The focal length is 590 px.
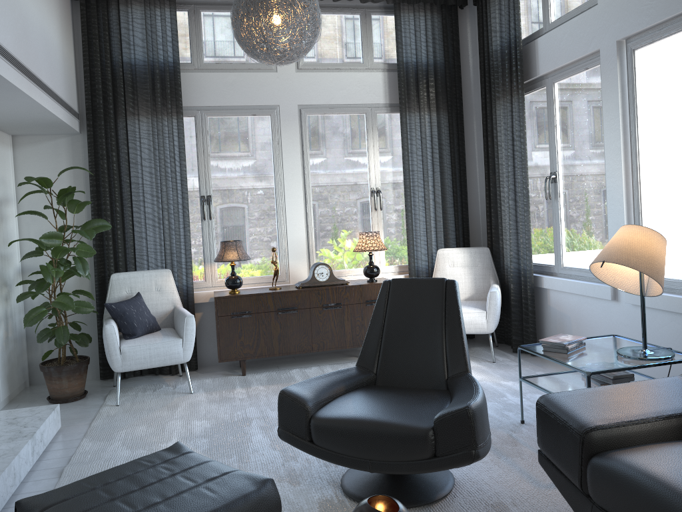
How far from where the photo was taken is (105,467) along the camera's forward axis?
111 inches

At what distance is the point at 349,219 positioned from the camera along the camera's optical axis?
16.5 feet

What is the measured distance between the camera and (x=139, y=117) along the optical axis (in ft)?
14.7

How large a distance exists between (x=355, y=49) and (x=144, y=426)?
338 centimetres

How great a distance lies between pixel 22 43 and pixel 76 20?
1542mm

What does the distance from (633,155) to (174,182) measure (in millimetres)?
3202

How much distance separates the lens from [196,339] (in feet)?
15.2

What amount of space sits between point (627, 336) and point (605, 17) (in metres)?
1.95

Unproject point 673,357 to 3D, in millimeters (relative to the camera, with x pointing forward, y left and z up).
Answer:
(2655, -1497, -564)

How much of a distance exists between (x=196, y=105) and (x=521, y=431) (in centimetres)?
337

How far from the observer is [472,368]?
4.22 m

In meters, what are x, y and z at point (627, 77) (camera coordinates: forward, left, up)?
(3.54, -1.71, 0.93)

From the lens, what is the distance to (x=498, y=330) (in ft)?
16.2

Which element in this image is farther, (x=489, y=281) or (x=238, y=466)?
(x=489, y=281)

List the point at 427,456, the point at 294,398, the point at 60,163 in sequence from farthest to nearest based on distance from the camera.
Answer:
1. the point at 60,163
2. the point at 294,398
3. the point at 427,456

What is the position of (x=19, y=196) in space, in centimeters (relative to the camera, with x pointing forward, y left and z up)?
(444, 242, 27)

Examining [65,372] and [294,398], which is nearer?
[294,398]

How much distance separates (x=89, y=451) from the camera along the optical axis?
304cm

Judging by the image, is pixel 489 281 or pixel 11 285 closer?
pixel 11 285

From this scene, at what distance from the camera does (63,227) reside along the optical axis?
160 inches

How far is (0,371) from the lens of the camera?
389 centimetres

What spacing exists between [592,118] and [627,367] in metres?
1.91

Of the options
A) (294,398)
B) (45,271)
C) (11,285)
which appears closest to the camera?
(294,398)
